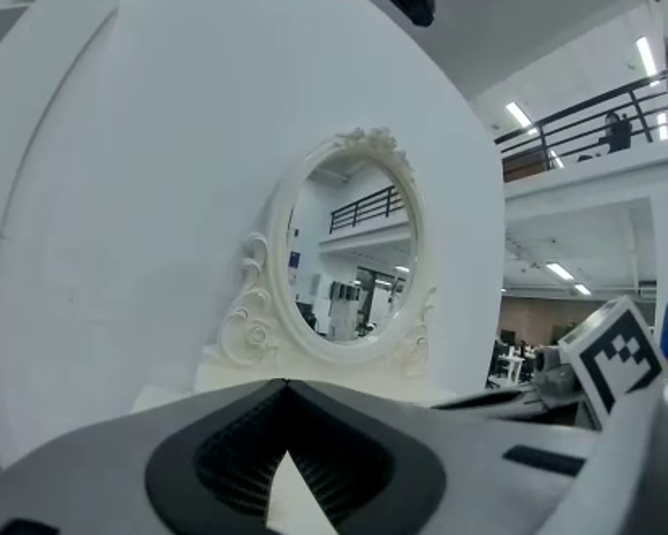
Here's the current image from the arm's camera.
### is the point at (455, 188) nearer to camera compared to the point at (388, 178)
no

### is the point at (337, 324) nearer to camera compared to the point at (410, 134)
yes

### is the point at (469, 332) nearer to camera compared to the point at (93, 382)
no

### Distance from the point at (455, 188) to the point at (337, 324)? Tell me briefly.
74.2 cm

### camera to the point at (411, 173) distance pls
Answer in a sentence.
The point at (411, 173) sits about 77.2 cm away.

